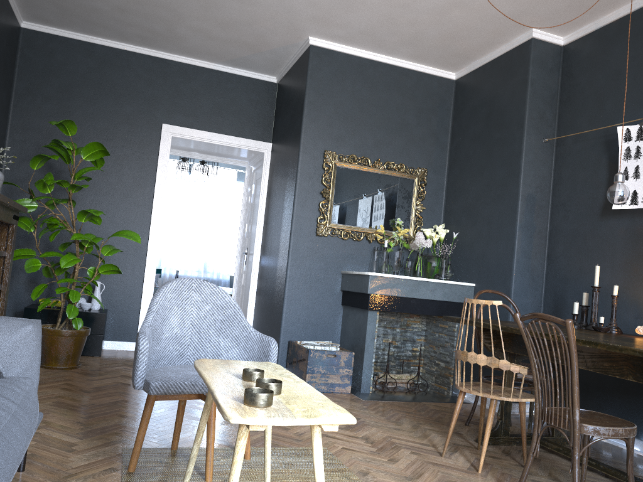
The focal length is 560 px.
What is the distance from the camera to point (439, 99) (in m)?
5.39

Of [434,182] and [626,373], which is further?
[434,182]

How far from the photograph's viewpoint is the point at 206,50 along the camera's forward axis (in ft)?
17.9

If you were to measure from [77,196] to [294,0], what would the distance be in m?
2.76

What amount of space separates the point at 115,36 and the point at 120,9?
64 centimetres

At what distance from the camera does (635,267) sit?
11.9ft

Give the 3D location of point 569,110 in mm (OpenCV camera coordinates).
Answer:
(1942, -1093, 4354)

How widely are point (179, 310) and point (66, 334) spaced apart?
6.64 ft

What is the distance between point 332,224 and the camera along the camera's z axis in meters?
4.96

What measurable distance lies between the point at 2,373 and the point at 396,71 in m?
4.32

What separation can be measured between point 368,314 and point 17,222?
2.68 metres

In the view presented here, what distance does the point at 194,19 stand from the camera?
15.8ft

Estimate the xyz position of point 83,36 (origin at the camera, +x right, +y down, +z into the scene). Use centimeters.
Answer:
(-230, -207, 538)

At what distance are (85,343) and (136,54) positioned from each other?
2937 mm

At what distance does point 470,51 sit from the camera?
490cm

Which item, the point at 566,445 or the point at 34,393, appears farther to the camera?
the point at 566,445

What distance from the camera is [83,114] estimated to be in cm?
538

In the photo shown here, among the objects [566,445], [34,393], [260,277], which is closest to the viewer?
[34,393]

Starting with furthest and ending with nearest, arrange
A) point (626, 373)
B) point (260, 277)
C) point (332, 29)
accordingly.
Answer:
point (260, 277) → point (332, 29) → point (626, 373)

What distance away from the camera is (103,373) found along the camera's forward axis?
13.8 feet

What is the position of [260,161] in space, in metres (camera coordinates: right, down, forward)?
(-0.70, -1.02, 6.42)

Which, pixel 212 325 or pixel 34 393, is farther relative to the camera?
pixel 212 325

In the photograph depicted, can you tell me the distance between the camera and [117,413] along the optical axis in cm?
314
